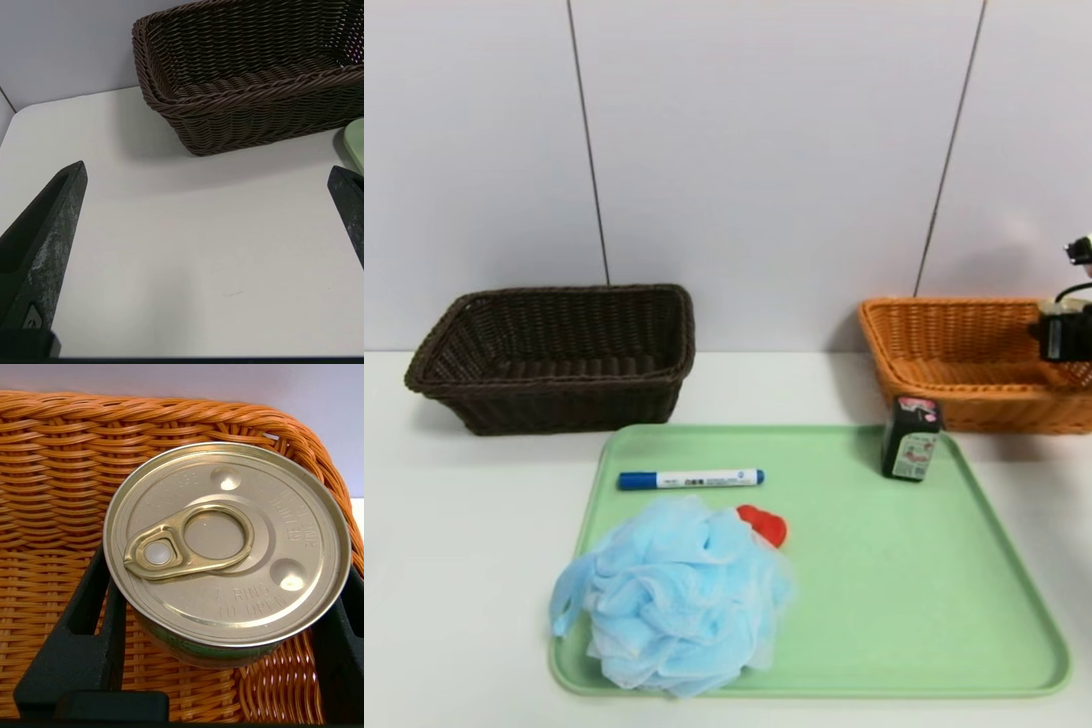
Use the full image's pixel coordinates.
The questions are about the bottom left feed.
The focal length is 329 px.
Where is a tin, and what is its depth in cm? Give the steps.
Position in the image: (211, 541)
Endpoints: (131, 604), (324, 487)
Apparent span = √((324 − 131)² + (604 − 487)²) = 226 px
Physical span ≈ 6.9 cm
Depth = focal length × physical span ÷ apparent span = 329 × 6.9 ÷ 226 = 10.0 cm
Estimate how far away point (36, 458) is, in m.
0.150
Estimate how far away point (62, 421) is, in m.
0.140
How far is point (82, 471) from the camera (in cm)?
15.9
